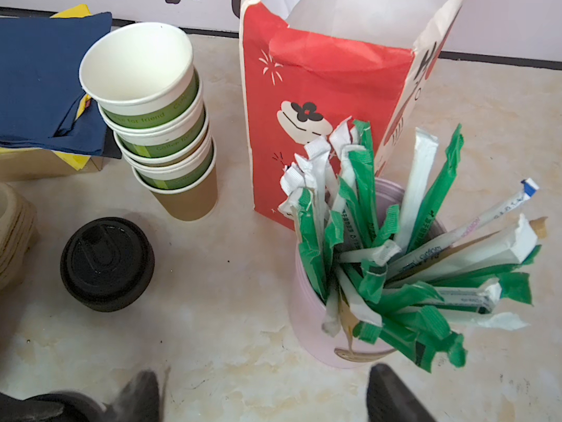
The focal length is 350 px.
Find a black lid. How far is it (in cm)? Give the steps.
Location: (106, 261)
Edges: (76, 232), (139, 295)
Span in the image = √((139 − 76)² + (295 − 232)²) = 89 px
Physical span ≈ 8.8 cm
Distance from the camera = focal length × physical span ÷ span in the image = 350 × 8.8 ÷ 89 = 34.6 cm
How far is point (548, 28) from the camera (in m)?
0.528
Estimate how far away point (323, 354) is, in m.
0.314
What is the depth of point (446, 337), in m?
0.154
